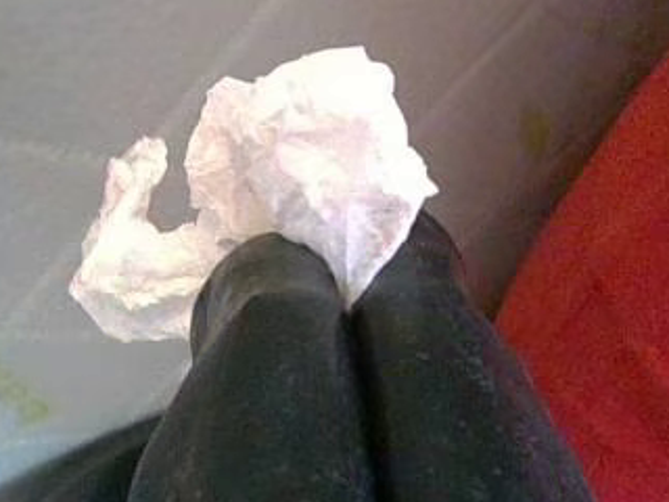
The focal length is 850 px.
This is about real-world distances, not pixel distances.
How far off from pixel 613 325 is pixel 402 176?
23.6 centimetres

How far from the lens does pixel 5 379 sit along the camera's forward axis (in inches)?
15.22

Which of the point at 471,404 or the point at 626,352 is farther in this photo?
the point at 626,352

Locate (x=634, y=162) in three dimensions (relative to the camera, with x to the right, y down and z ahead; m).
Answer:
(0.093, -0.028, 0.264)

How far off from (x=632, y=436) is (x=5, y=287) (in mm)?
251

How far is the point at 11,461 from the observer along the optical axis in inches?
19.45

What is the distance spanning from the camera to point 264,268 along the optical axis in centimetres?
7.8

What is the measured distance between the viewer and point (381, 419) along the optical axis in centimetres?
6.3

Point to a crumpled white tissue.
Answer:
[272,178]

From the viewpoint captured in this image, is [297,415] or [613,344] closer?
[297,415]

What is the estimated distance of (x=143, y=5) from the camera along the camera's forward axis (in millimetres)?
210

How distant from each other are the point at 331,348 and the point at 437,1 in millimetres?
214

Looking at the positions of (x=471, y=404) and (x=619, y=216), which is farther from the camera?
(x=619, y=216)

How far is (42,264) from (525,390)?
26.8 cm

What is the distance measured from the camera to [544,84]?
337mm

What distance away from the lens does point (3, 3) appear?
0.191 metres

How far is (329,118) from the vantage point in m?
0.087

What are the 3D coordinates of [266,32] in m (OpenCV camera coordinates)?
(-0.020, -0.063, 0.240)
